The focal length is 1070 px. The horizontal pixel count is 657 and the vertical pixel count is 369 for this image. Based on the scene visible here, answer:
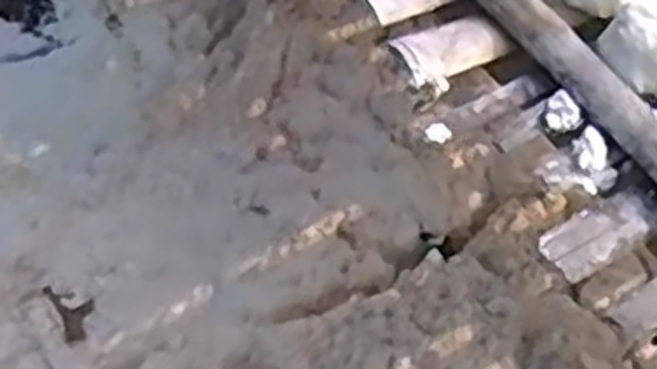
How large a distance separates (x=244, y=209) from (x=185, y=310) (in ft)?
0.483

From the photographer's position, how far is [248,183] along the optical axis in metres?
1.436

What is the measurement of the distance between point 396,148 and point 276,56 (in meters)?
0.233

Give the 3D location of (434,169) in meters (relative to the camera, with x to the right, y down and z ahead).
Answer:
(0.145, -0.020, 1.451)

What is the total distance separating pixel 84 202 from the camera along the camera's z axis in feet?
4.685

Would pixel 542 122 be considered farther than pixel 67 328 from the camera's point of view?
No

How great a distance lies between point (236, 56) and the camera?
1562 millimetres

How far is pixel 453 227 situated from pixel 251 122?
31.4cm

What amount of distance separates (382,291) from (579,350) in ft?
0.852

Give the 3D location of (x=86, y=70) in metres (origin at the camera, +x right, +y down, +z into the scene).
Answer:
(-0.386, -0.185, 1.765)

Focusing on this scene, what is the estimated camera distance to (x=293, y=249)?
1381 mm

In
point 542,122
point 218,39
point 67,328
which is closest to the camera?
point 542,122

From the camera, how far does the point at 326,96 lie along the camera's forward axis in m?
1.525

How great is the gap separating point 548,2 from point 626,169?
0.535ft

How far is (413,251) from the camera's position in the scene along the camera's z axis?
4.595ft

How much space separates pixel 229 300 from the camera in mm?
1375

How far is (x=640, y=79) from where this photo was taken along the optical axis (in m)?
0.801

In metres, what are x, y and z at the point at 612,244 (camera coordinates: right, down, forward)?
(0.199, 0.042, 0.739)

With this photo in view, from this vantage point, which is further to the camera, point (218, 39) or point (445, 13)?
point (218, 39)

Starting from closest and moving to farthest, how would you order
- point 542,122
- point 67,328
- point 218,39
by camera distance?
point 542,122 < point 67,328 < point 218,39

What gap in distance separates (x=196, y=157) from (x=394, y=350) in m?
0.384

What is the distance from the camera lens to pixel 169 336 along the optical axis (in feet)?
4.509

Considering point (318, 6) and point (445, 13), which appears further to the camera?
point (318, 6)
